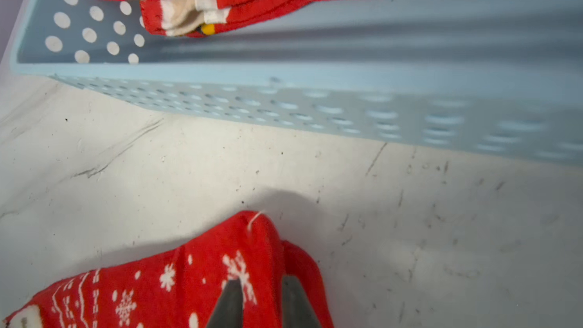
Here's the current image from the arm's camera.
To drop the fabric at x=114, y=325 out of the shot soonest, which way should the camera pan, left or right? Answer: right
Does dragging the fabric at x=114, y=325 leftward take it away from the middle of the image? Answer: yes
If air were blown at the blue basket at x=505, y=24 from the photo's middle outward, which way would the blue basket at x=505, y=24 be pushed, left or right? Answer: right
